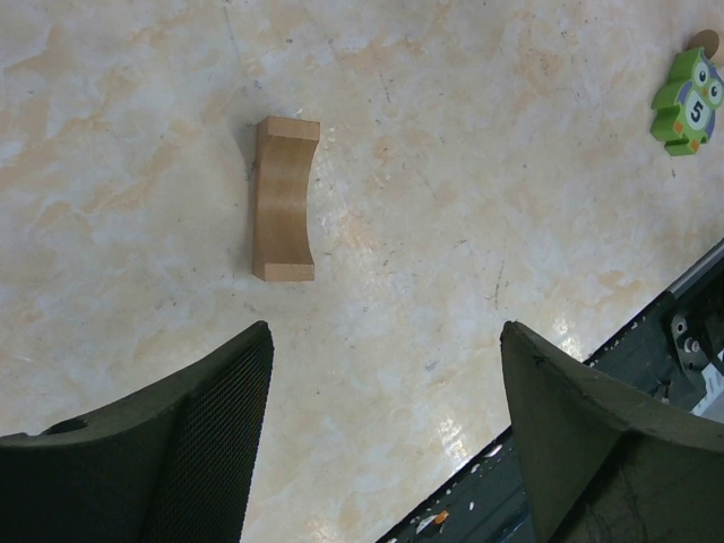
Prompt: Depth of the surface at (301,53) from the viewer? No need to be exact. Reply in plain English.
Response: I'd say 25 cm.

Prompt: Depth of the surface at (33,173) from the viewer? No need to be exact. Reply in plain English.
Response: I'd say 21 cm.

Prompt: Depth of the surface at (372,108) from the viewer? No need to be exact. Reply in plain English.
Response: I'd say 27 cm.

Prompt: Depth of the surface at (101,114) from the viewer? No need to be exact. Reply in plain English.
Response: I'd say 22 cm.

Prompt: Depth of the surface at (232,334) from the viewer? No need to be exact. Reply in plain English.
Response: I'd say 25 cm.

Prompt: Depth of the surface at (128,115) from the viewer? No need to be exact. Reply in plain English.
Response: I'd say 22 cm.

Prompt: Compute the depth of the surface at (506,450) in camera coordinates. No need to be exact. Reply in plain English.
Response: Its depth is about 34 cm.

